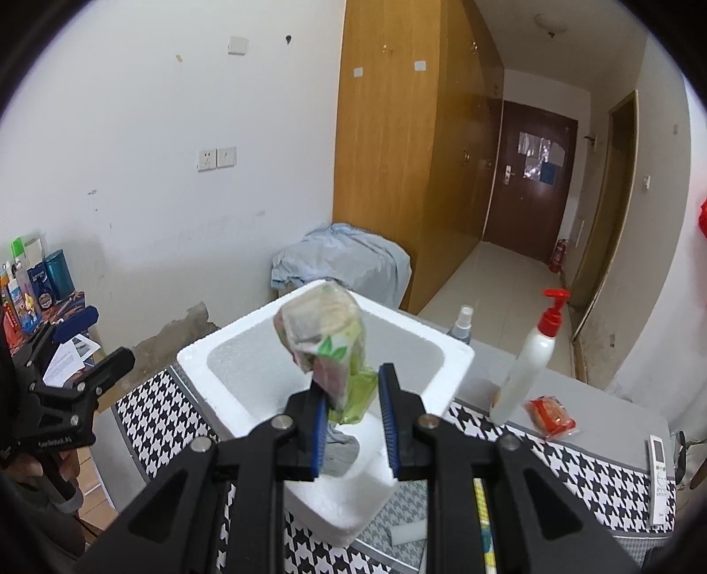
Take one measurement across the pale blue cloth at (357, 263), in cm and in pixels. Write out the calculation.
True size ≈ 69.2 cm
Endpoints: (280, 251), (411, 273)
Apparent size = √((411 − 280)² + (273 − 251)²) = 133 px
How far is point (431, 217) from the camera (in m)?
1.405
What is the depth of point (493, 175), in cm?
295.5
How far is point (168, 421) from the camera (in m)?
0.280
